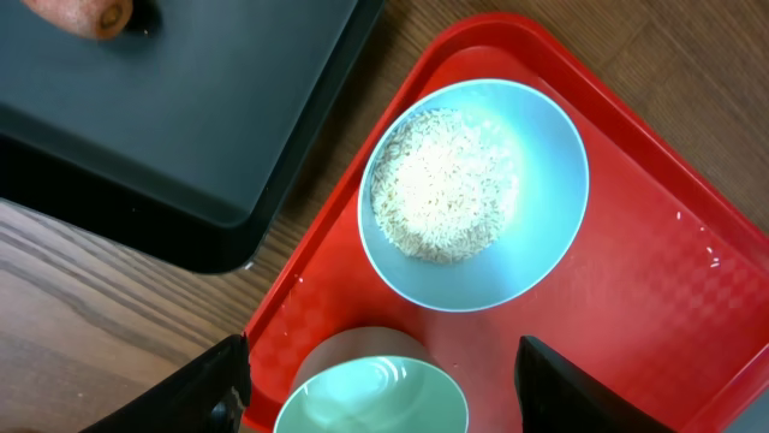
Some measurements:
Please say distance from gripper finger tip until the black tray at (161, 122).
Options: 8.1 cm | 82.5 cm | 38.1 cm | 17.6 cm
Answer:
17.6 cm
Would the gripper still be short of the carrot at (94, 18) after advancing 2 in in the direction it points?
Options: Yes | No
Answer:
Yes
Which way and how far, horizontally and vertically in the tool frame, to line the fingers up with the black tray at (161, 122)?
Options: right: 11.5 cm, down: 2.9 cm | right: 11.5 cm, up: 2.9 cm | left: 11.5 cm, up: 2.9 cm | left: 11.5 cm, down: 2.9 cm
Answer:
left: 11.5 cm, up: 2.9 cm
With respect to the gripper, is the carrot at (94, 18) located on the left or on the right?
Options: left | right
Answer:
left
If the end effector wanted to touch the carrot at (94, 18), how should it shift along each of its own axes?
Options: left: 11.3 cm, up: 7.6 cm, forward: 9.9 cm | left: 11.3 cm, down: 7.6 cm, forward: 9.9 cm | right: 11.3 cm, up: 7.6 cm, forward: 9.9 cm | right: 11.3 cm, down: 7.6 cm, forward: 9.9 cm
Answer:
left: 11.3 cm, up: 7.6 cm, forward: 9.9 cm
